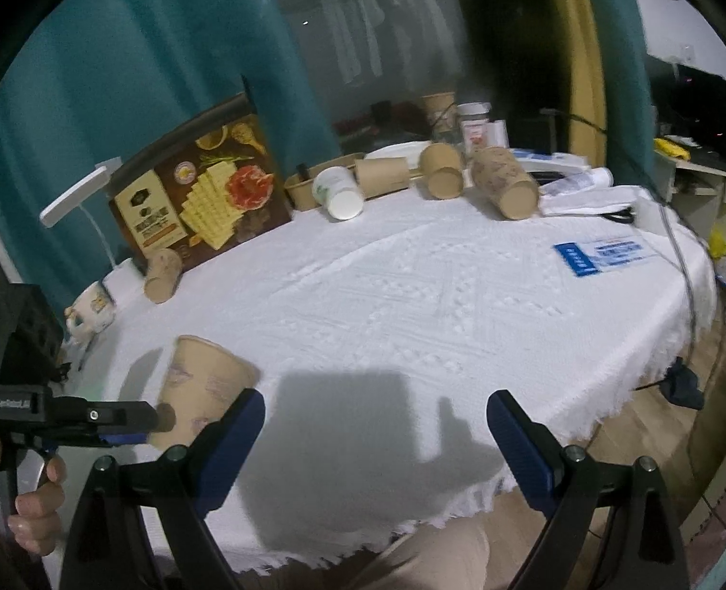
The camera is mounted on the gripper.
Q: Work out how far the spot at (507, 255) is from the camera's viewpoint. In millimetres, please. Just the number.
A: 264
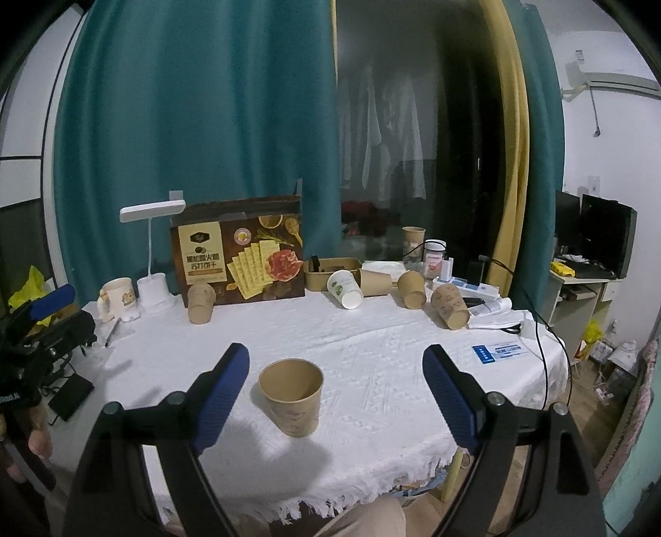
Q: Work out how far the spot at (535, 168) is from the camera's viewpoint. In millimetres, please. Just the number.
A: 737
